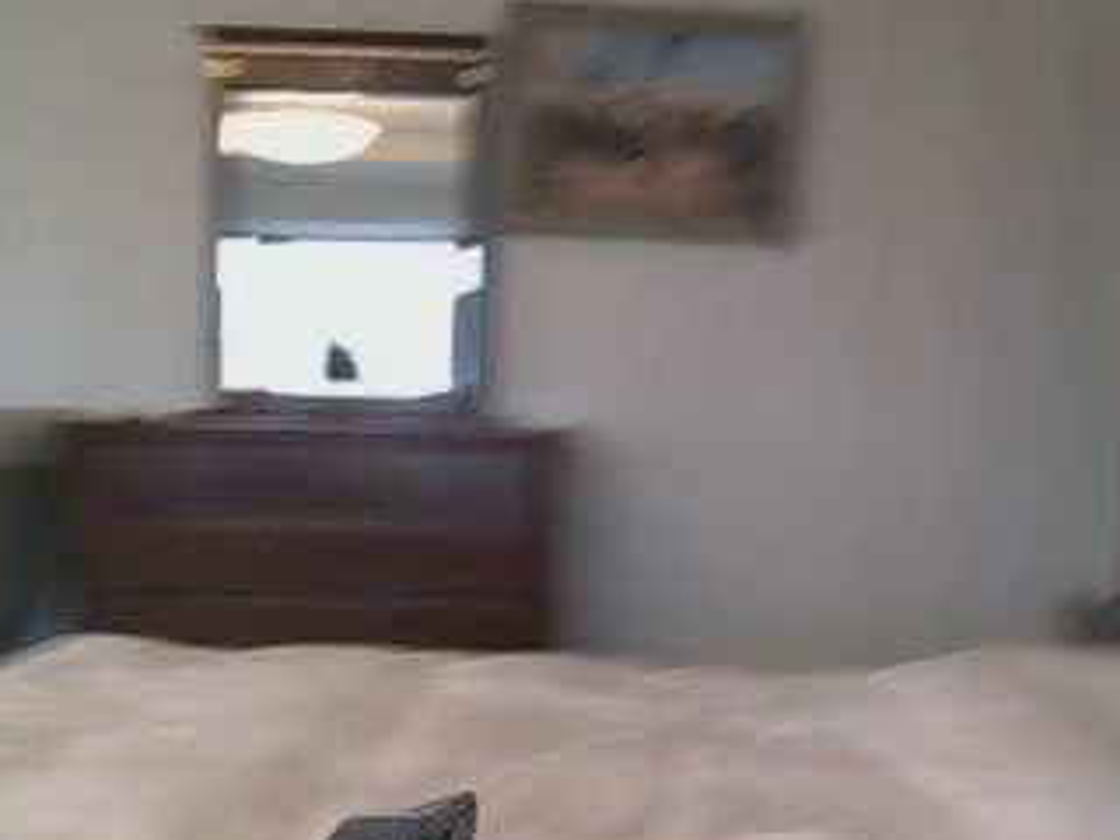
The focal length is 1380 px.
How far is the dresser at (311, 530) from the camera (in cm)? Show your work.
Real size ≈ 111.2 cm
Edge pixels: (70, 527), (550, 534)
Size in pixels = √((550 - 70)² + (534 - 527)²) = 480 px
Depth = focal length × real size / size in pixels = 1380 × 111.2 / 480 = 319.7 cm
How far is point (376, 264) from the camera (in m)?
3.622
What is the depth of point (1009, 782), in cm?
110.9
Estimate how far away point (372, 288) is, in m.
3.627
